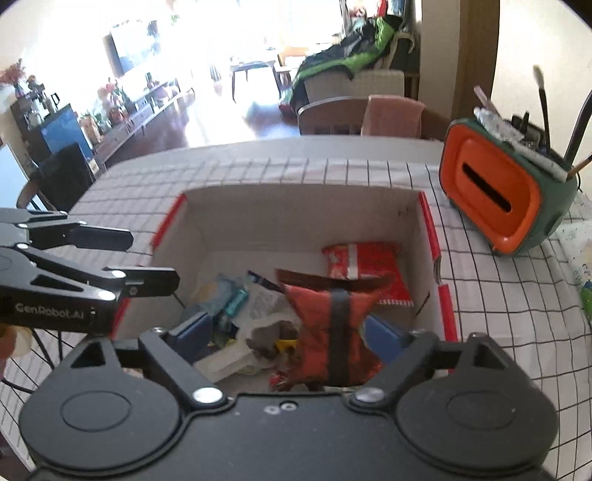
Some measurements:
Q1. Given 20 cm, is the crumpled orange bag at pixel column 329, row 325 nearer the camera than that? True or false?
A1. True.

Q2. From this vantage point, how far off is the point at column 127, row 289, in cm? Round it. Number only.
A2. 13

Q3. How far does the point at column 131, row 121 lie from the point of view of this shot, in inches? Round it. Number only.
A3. 97

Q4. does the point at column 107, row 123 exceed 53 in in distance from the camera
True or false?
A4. True.

